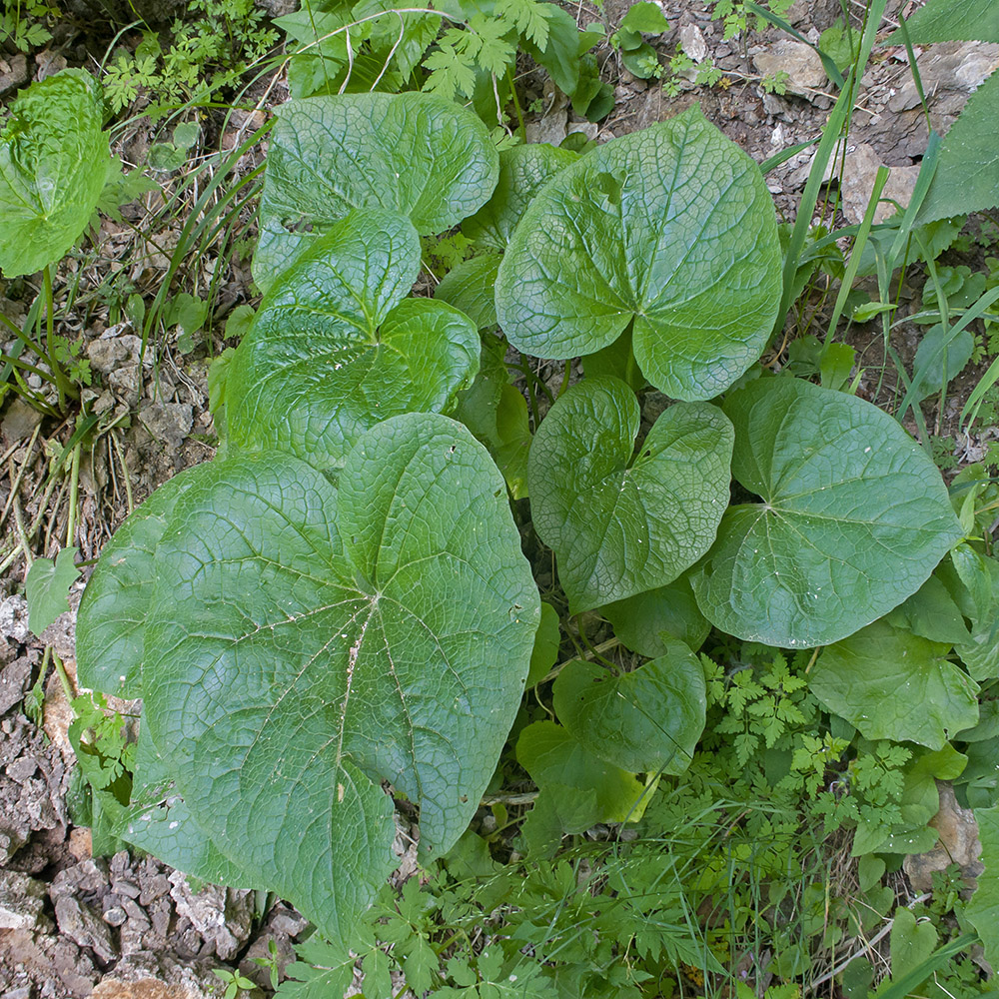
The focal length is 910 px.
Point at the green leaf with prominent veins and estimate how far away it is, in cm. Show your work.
Position in the image: (339, 653)
Edge pixels: (275, 889), (407, 414)
Size in pixels = sqrt((407 - 275)^2 + (889 - 414)^2) = 493 px
Physical size: about 18.0 cm
Depth = focal length * physical size / size in pixels = 910 * 18.0 / 493 = 33.2 cm
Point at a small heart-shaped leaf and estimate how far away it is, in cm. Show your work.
Position in the image: (346, 345)
Edge pixels: (240, 445), (418, 269)
Size in pixels = sqrt((418 - 240)^2 + (445 - 269)^2) = 250 px
Physical size: about 10.2 cm
Depth = focal length * physical size / size in pixels = 910 * 10.2 / 250 = 37.1 cm
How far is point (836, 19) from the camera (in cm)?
48.1
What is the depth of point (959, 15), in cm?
38.5
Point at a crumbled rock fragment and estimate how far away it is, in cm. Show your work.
Position in the image: (948, 844)
Edge pixels: (929, 890), (953, 788)
Size in pixels = sqrt((953 - 929)^2 + (890 - 788)^2) = 105 px
Physical size: about 4.7 cm
Depth = focal length * physical size / size in pixels = 910 * 4.7 / 105 = 40.7 cm
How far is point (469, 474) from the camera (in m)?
0.34
